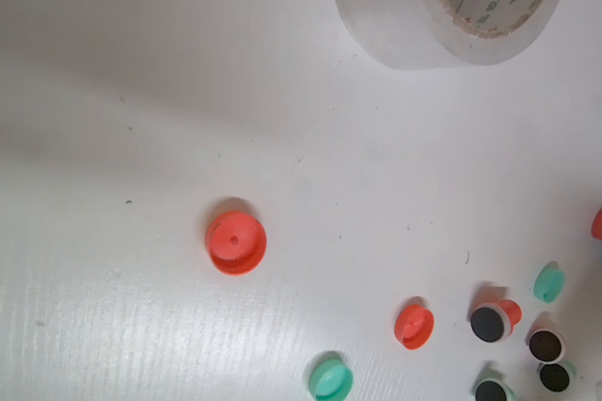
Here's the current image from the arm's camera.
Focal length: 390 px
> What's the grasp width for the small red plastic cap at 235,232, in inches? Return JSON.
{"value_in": 1.0}
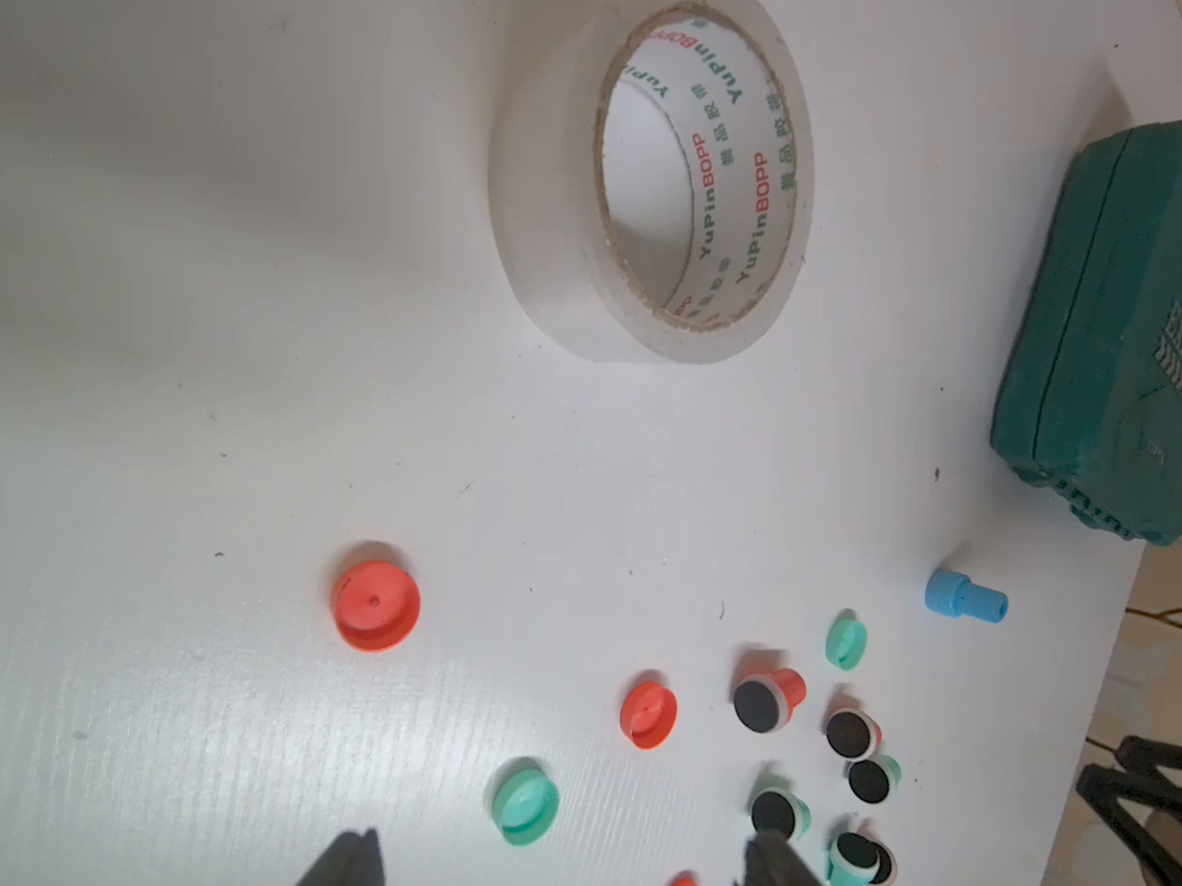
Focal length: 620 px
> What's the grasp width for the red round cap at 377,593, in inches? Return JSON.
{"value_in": 1.0}
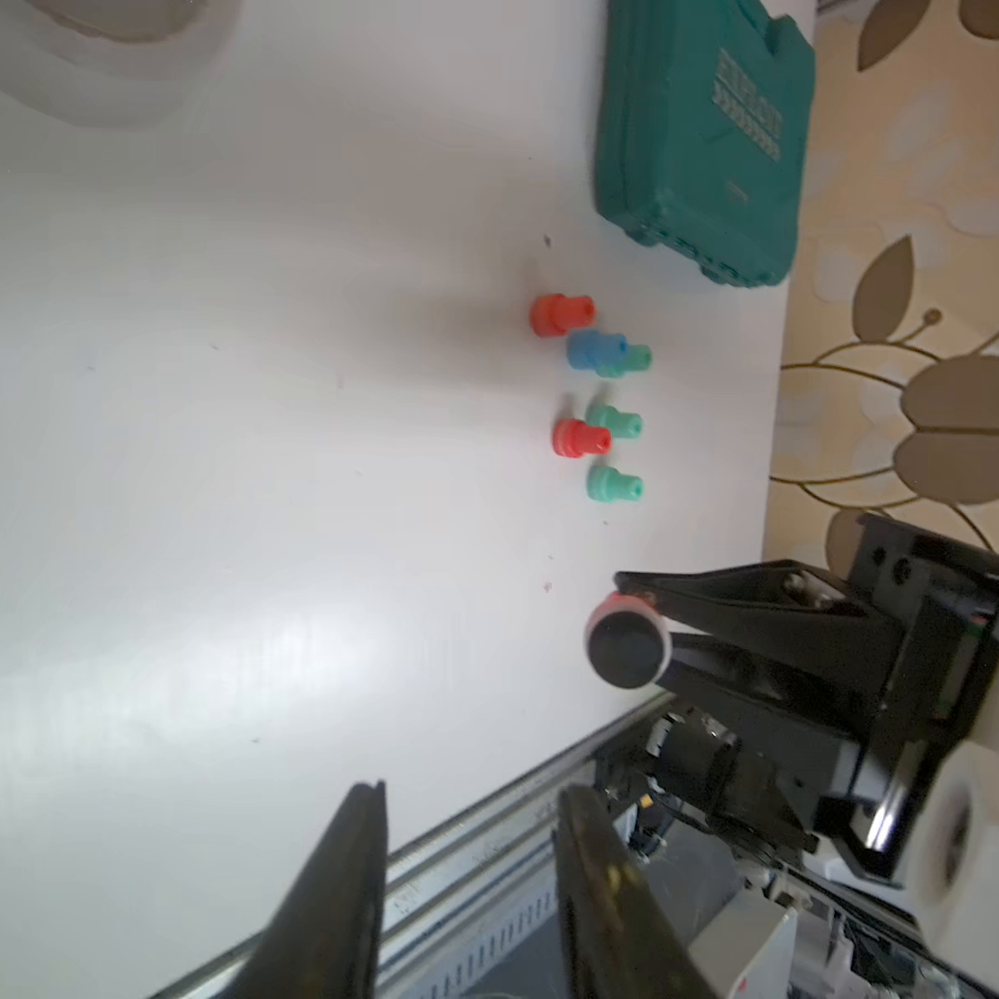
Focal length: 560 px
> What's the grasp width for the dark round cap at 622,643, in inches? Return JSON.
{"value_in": 1.0}
